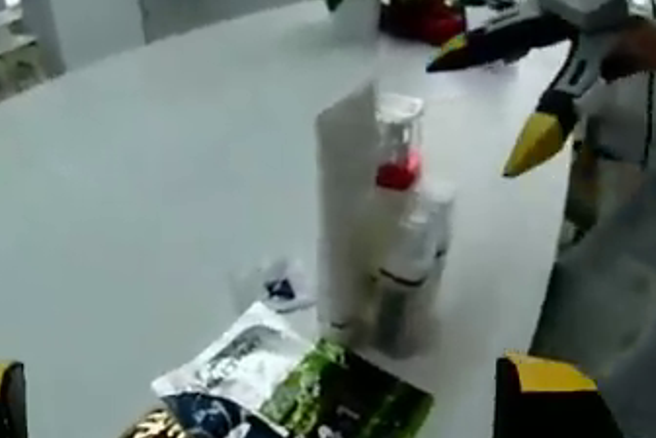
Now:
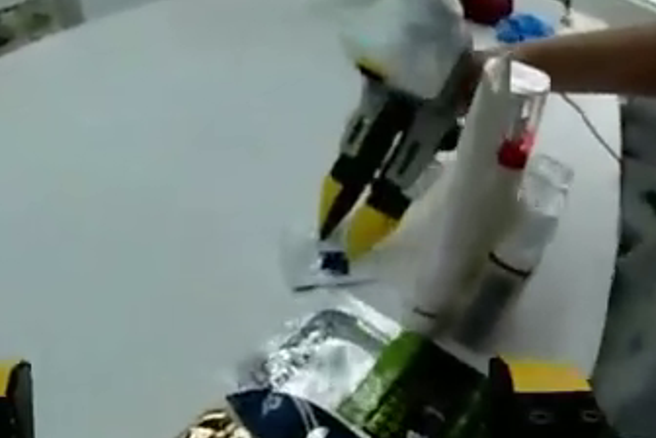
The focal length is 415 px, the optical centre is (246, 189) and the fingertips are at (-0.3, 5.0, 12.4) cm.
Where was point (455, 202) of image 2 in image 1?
[336, 224]
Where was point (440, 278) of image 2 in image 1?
[340, 292]
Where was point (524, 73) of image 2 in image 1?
[397, 101]
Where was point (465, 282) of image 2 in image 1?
[366, 294]
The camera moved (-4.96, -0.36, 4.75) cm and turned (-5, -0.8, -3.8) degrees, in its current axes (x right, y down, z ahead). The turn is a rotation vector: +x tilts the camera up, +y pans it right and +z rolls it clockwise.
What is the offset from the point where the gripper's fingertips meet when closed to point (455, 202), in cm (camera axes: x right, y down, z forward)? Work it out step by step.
In image 1: (336, 224)
Lens distortion: too large to triangulate
Depth ≈ 17.3 cm
Right of the camera ≈ 9.6 cm
Down from the camera ≈ 0.6 cm
Offset = (right, down, depth) − fingertips = (9.6, 0.6, 17.3) − (-0.3, 5.0, 12.4) = (9.9, -4.4, 4.9) cm
Between the fingers? no
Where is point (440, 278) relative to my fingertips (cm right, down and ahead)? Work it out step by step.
In image 1: (340, 292)
Lens distortion: too large to triangulate
Depth ≈ 20.4 cm
Right of the camera ≈ 10.5 cm
Down from the camera ≈ 4.8 cm
Offset = (right, down, depth) − fingertips = (10.5, 4.8, 20.4) − (-0.3, 5.0, 12.4) = (10.8, -0.2, 8.0) cm
Between the fingers? no
